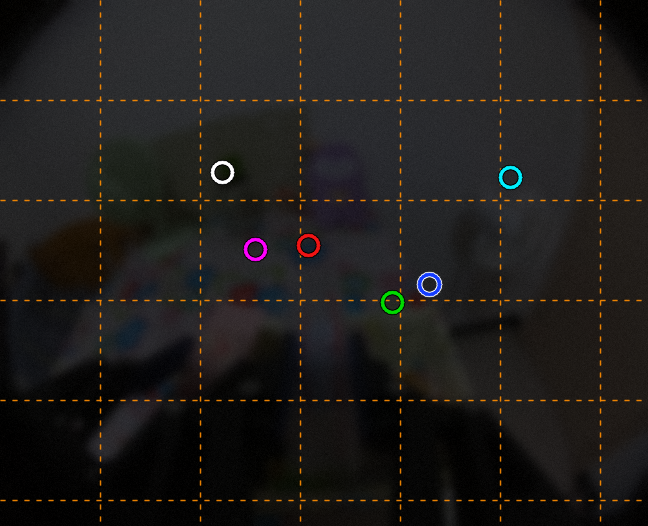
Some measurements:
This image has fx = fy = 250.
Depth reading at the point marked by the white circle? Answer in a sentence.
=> It's roughly 482 mm from the lens.
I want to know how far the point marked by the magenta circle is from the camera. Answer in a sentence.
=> The point marked by the magenta circle sits about 514 mm away.
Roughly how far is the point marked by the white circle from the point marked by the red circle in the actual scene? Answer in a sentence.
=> It's about 253 mm.
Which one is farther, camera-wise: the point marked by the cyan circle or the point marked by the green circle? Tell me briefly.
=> The point marked by the cyan circle, by depth.
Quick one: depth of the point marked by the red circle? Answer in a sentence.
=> It's about 508 mm away.
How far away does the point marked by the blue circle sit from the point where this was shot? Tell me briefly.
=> 873 mm, roughly.
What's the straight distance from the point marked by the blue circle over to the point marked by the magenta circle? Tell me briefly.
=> Around 657 mm, point to point.
